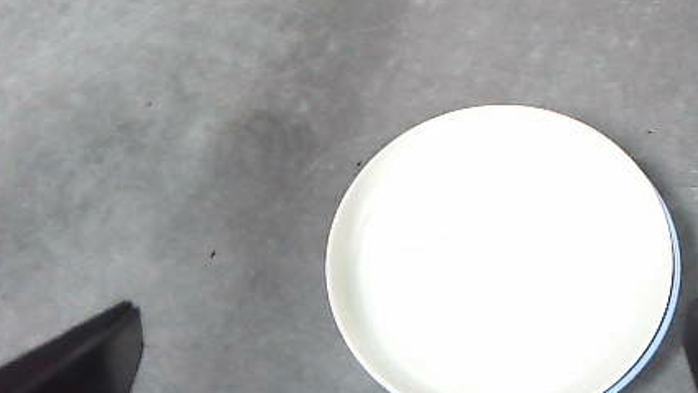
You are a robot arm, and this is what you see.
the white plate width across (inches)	8.6
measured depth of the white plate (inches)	18.2
